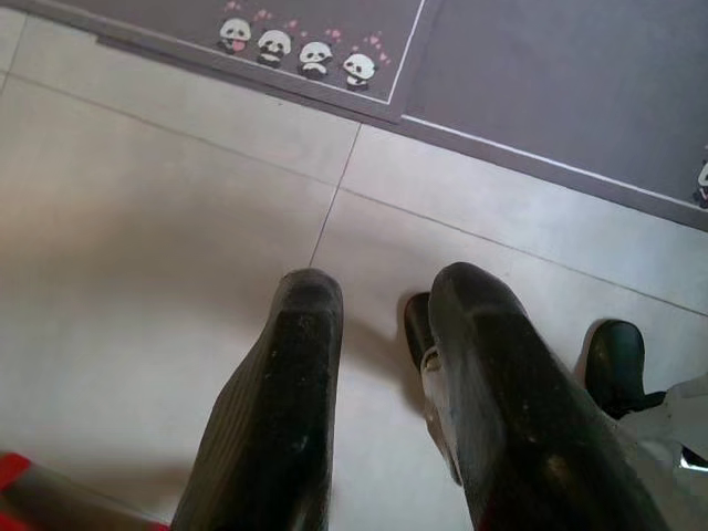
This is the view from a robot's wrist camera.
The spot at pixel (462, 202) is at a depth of 62.9 cm.
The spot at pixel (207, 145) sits 65.4 cm from the camera.
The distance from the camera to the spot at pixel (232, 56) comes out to 64.4 cm.
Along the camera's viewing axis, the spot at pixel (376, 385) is 63.2 cm out.
